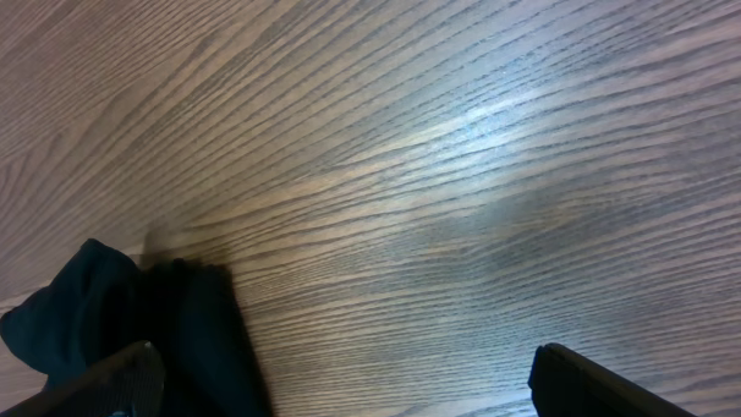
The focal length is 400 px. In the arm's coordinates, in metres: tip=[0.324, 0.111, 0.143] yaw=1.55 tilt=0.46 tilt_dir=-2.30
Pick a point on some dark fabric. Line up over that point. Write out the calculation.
Dark fabric: pixel (109, 305)
Where the gripper would land: (438, 244)
Gap right in the image ≈ -0.206 m
Gap up in the image ≈ -0.046 m
Image right, in the arm's axes = (cos(yaw), sin(yaw)) = (cos(1.55), sin(1.55)) = (0.021, 1.000)
Image up, in the arm's axes = (-sin(yaw), cos(yaw)) = (-1.000, 0.021)
Move = gap right × image right + gap up × image up = -0.206 × (0.021, 1.000) + (-0.046) × (-1.000, 0.021) = (0.042, -0.207) m
New position = tip + move = (0.324, 0.111) + (0.042, -0.207) = (0.366, -0.096) m
Length of the move = √(0.042² + (-0.207)²) = 0.211 m
Lined up already (within 0.02 m)? 0.211 ≥ 0.02, so no
